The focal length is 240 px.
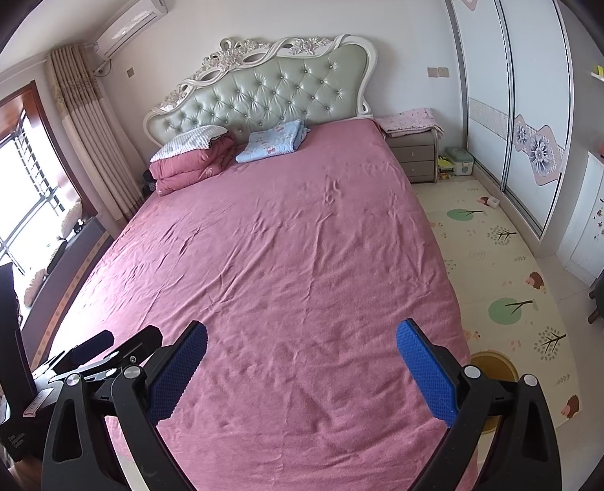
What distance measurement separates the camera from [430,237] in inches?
26.51

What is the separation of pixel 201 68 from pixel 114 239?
68.17 inches

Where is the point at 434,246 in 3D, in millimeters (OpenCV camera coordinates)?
(400, 1, 648)

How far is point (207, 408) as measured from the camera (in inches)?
17.61

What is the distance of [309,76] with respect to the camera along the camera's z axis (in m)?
1.496

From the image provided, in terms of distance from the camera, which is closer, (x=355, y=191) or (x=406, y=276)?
(x=406, y=276)

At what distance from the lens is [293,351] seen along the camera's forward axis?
51.9 centimetres

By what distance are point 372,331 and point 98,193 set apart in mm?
2442

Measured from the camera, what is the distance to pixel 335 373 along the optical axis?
45.0 centimetres

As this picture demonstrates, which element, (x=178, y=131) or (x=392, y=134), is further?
(x=178, y=131)

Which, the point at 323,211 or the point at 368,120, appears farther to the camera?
the point at 368,120

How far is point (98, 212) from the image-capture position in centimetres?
166.2

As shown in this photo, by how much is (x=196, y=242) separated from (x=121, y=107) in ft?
7.203

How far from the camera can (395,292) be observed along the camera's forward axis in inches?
22.04

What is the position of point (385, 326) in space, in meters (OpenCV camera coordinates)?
(0.189, 0.181, 0.502)

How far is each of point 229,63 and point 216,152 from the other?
0.794 m

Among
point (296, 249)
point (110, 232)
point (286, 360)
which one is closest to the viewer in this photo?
point (286, 360)

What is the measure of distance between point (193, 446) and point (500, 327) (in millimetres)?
1261

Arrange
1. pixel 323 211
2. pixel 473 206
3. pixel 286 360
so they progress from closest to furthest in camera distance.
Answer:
pixel 286 360
pixel 323 211
pixel 473 206

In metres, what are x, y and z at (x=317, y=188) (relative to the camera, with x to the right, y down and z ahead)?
(0.067, -0.248, 1.033)

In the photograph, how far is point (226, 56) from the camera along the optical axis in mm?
1412

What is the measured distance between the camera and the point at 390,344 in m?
0.465

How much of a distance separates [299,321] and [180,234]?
845mm
